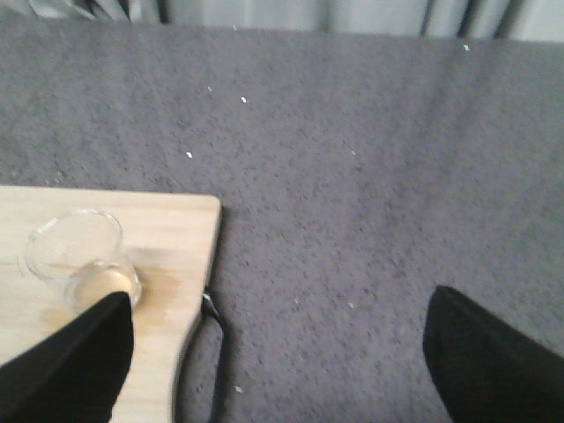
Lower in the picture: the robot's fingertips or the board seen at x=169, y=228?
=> In the picture, the robot's fingertips appear lower than the board seen at x=169, y=228.
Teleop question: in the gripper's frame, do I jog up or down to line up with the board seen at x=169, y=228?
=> It's down in the gripper's frame.
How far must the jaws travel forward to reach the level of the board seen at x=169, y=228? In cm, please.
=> 19.3 cm more.
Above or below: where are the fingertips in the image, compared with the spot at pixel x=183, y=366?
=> In the image, the fingertips are above the spot at pixel x=183, y=366.
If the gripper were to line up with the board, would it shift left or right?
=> For the board, it's left.
